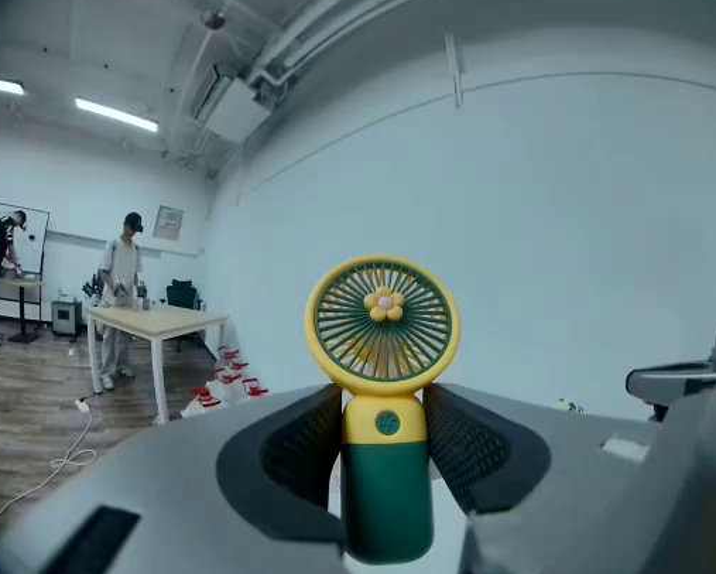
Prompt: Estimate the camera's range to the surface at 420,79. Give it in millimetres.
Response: The surface at 420,79 sits about 902 millimetres away.

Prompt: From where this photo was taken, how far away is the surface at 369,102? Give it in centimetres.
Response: 114.7 centimetres or so.

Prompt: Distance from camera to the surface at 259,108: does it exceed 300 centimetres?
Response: no

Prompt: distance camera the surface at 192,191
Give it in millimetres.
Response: Its depth is about 3279 millimetres.

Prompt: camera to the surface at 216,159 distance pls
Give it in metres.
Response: 3.064 metres, roughly.

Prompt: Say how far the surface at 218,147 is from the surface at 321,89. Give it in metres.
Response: The distance is about 2.245 metres.

